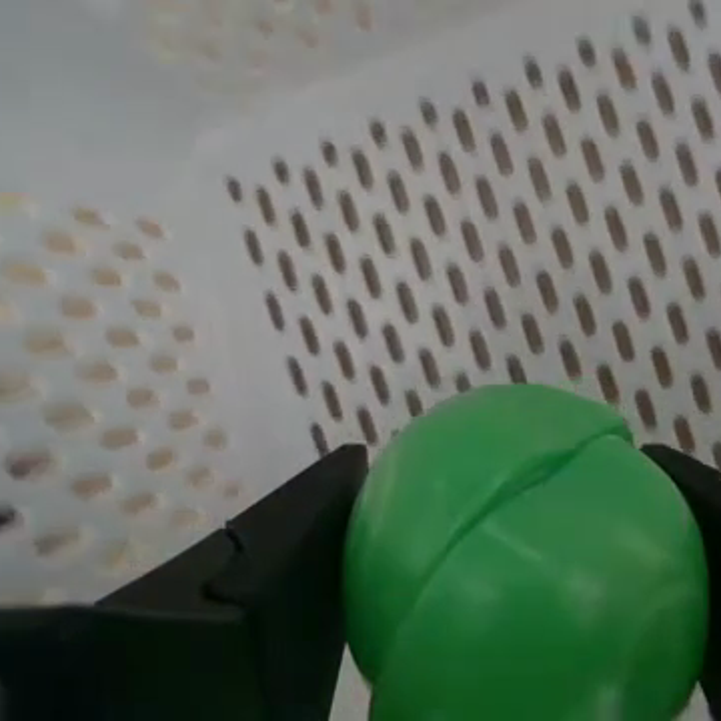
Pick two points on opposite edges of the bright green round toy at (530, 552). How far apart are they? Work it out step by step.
Physical size ≈ 4.2 cm
Edge pixels: (347, 552), (701, 552)
Size in the image = 701 - 347 = 354 px
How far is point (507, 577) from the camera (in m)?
0.066
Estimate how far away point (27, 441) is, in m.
0.136
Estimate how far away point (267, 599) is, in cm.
6.3
